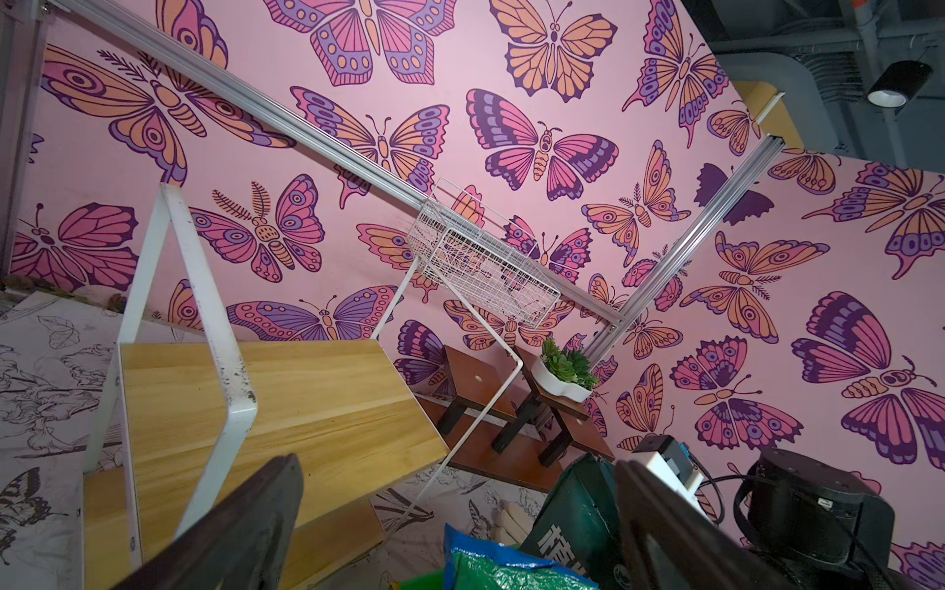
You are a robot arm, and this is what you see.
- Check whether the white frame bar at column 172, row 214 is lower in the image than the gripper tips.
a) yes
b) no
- b)
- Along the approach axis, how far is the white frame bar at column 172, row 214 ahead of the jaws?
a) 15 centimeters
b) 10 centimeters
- a)
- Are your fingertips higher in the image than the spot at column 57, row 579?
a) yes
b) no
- a)
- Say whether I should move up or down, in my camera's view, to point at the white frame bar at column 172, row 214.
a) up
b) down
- a)
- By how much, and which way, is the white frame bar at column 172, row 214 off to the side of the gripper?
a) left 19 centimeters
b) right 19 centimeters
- a)
